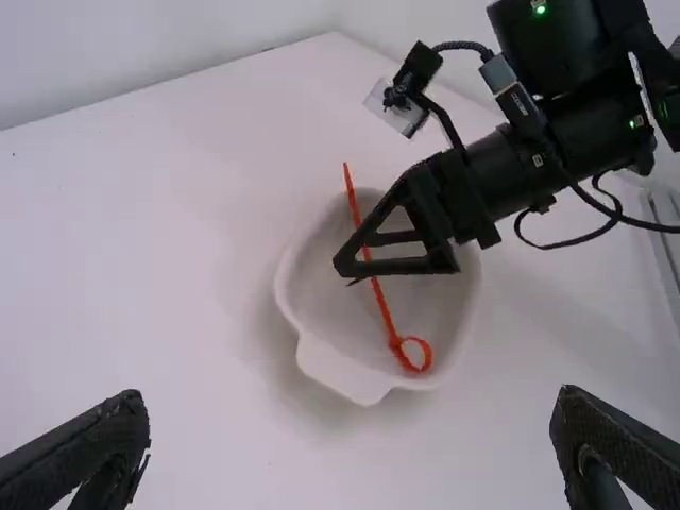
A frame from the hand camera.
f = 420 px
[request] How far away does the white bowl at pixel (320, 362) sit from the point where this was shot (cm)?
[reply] 24.5
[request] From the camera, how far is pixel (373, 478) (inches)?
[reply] 9.8
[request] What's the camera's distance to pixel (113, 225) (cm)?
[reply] 31.8
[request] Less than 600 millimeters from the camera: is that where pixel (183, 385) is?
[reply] yes
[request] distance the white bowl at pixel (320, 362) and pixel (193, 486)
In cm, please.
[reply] 9.2
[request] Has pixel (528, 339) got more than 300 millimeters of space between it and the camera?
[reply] yes
